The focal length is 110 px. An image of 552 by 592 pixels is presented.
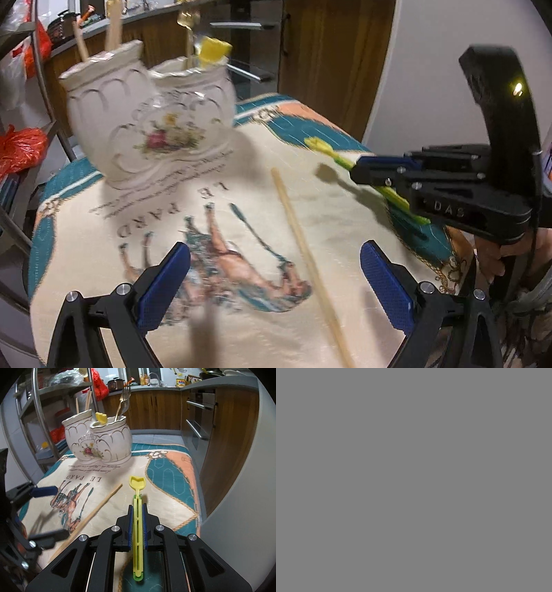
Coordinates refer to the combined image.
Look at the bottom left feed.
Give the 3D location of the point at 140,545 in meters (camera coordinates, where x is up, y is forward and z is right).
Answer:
(-0.065, 0.095, 0.002)

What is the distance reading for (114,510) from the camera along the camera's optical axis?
0.156 metres

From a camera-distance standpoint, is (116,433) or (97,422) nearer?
(116,433)

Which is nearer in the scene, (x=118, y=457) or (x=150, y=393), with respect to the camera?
(x=118, y=457)

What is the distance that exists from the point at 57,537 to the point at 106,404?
1.817 meters

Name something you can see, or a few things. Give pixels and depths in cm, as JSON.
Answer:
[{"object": "yellow plastic scoop", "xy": [137, 506], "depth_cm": 12.8}, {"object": "white ceramic holder", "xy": [96, 444], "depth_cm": 19.5}, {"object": "printed cloth", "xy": [164, 478], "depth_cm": 19.0}]

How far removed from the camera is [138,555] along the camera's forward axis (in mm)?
88

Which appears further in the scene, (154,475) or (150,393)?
(150,393)

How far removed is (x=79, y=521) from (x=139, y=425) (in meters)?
1.666

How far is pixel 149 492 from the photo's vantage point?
0.171 meters

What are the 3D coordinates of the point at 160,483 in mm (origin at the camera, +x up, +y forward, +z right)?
(-4, 182, 38)

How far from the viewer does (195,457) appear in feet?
2.641

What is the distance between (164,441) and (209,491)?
106.4 centimetres

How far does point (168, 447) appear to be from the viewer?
0.261m

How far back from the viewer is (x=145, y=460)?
0.772 feet

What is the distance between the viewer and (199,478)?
0.704 m

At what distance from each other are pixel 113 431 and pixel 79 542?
18.4cm

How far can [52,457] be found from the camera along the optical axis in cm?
45.8
